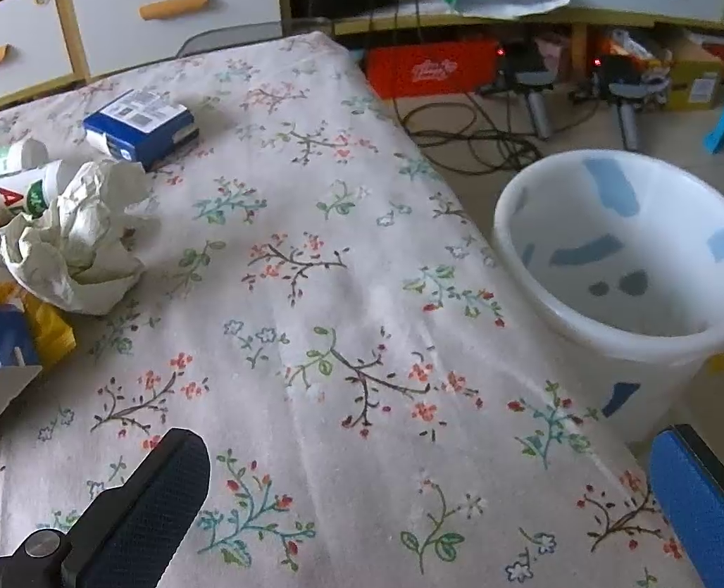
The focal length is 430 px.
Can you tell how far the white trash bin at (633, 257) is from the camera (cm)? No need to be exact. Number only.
38
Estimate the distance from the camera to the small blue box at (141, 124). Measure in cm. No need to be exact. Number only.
33
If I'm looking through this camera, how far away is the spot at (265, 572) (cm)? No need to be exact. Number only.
16
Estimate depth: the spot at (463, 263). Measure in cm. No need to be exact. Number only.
26
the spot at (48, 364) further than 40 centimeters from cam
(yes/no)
No.
